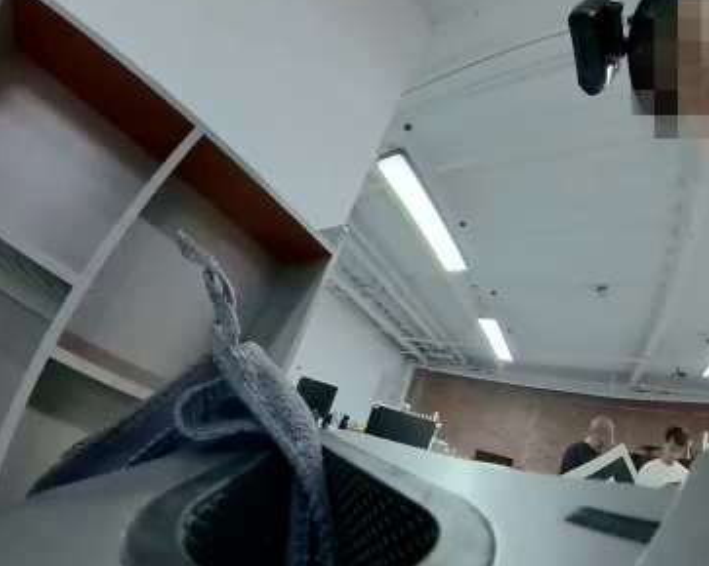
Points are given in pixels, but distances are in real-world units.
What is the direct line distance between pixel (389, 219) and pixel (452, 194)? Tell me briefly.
About 0.6 m apart.
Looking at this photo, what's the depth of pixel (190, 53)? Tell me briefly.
Roughly 0.4 m from the viewpoint.
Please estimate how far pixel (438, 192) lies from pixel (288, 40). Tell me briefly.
approx 1.9 m
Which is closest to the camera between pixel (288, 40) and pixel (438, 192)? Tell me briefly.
Pixel (288, 40) is closest.
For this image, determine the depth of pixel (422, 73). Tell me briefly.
Approximately 1.5 m.
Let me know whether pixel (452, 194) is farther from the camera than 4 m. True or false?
false
